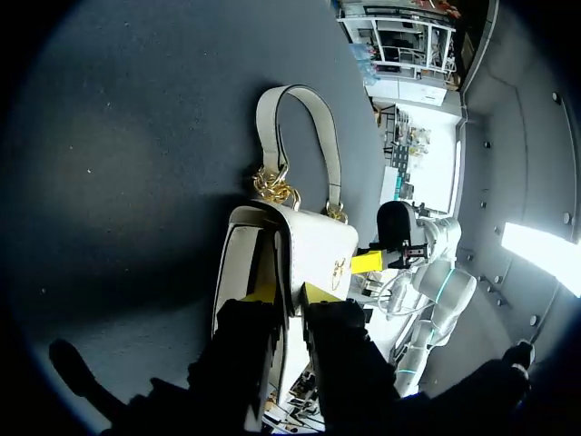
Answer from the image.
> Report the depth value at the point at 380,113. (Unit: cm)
I'd say 425.2 cm.
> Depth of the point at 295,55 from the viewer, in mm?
Its depth is about 134 mm.
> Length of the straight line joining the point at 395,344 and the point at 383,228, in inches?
Roughly 220.9 in.
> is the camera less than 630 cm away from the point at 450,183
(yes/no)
Yes
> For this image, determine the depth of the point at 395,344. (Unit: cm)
379.8 cm, roughly.
